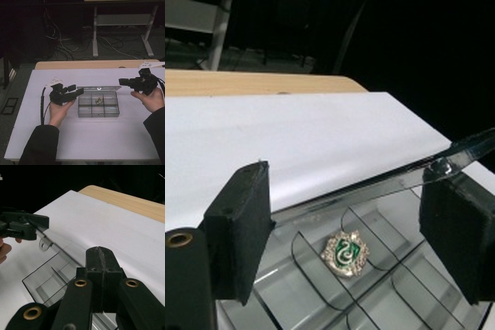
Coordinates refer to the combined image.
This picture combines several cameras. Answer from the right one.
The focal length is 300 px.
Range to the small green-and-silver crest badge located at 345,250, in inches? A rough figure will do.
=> 9 in from the camera.
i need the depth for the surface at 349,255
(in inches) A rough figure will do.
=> The camera is 9 in from the surface at 349,255.
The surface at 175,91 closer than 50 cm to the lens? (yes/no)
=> Yes
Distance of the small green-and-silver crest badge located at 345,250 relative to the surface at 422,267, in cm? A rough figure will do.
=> 8 cm or so.
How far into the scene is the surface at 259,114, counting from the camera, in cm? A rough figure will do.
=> It's 36 cm away.
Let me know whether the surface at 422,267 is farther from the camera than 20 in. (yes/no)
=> No
